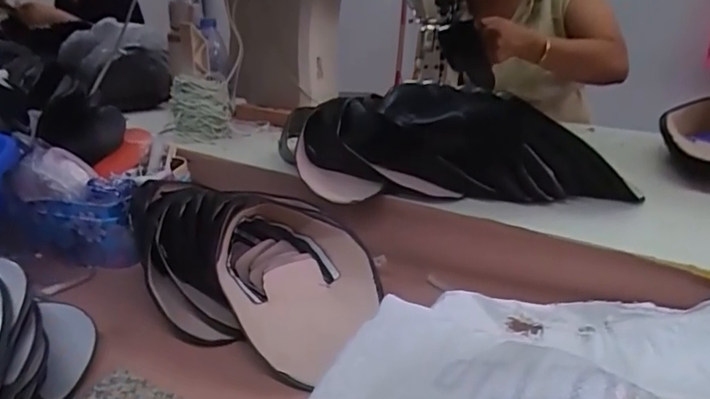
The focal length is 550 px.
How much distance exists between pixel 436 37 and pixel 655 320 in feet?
2.13

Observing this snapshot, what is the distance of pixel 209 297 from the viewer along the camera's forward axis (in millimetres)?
661

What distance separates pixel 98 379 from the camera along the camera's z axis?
0.54 m

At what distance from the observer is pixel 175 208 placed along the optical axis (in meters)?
0.71

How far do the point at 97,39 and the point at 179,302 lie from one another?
1.09 meters

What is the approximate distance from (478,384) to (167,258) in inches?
17.64

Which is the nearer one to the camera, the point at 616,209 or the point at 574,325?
the point at 574,325

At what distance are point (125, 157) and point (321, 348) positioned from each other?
0.52 meters

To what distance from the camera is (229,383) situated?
56.2 centimetres

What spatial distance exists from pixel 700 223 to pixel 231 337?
0.58 metres

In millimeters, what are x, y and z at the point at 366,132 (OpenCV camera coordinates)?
(16, -92, 762)

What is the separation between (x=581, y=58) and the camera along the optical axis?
101.2cm

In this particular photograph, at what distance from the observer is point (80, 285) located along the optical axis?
735 mm

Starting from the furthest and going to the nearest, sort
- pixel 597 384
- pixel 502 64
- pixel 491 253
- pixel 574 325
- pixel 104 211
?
pixel 502 64 > pixel 104 211 > pixel 491 253 > pixel 574 325 > pixel 597 384

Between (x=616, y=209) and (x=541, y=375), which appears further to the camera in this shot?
(x=616, y=209)

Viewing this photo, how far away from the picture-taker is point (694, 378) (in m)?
0.49

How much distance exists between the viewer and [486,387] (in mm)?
355

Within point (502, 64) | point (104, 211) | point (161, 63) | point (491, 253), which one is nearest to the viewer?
point (491, 253)

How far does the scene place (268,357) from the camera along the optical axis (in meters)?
0.57

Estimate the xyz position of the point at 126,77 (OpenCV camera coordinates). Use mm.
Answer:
(-555, -296, 1342)

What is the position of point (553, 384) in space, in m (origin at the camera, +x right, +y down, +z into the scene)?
(0.121, 0.113, 0.338)

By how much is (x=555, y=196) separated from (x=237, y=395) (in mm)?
456

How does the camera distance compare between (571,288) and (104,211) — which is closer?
(571,288)
